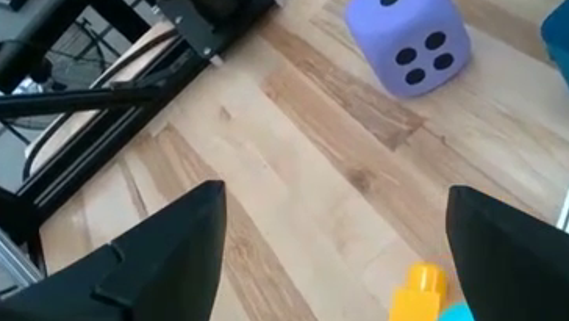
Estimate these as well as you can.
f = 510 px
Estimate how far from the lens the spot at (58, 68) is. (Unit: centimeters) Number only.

233.1

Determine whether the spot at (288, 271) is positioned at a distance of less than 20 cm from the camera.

Nope

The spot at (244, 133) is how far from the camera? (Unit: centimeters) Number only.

53.2

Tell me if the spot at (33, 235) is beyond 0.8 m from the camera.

Nope

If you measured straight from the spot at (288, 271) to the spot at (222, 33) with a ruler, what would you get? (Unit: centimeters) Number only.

31.5

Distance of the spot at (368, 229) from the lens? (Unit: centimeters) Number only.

40.2

